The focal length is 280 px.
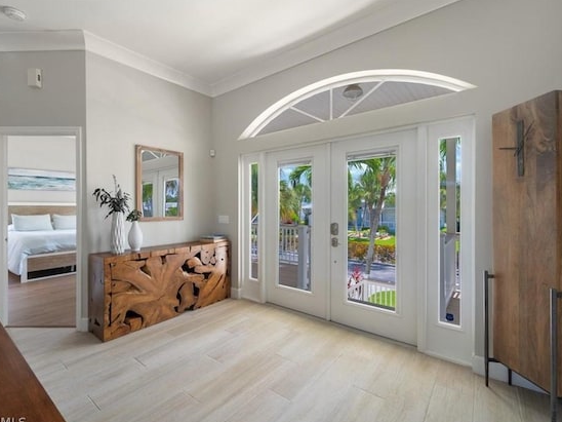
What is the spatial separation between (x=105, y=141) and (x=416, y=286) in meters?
3.42

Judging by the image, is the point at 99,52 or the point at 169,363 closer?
the point at 169,363

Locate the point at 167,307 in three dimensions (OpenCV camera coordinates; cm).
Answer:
(-124, 106, 311)

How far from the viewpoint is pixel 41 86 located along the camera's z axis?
288 centimetres

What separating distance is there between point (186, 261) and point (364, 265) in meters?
2.00

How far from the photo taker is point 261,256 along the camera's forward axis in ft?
12.0

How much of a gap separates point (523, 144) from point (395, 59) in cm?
131

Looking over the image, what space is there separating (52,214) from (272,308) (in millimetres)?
5493

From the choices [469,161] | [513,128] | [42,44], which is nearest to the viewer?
[513,128]

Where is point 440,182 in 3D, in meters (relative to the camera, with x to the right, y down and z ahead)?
(1.33, -0.24, 2.36)

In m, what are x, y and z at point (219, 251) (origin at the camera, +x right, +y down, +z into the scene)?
(-0.81, 0.53, 3.74)

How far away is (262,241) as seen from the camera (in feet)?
12.0

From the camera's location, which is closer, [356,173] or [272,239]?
[356,173]

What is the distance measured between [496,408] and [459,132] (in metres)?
1.91

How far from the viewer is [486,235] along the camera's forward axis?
2097mm

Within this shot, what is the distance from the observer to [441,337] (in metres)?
2.34

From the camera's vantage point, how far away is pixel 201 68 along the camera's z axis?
3532 millimetres

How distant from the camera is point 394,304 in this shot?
2652 millimetres

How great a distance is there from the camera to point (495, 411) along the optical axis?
1.73m

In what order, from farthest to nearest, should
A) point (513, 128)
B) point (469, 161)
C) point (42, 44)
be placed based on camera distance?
1. point (42, 44)
2. point (469, 161)
3. point (513, 128)

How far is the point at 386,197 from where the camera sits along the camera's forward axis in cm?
270

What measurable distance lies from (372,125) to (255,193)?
5.64 ft

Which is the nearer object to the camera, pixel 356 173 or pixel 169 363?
pixel 169 363
